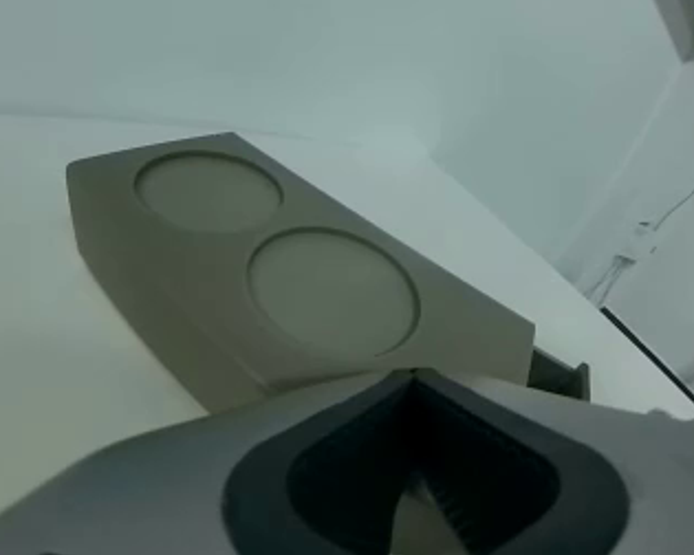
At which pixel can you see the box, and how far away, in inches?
(285, 276), 5.5 inches

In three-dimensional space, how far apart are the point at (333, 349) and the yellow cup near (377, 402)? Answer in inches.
No yellow cup in view.

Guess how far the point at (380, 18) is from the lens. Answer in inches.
Around 13.0 inches.

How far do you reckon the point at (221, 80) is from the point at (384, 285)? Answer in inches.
Around 12.8 inches.

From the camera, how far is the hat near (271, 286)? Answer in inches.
No hat visible.

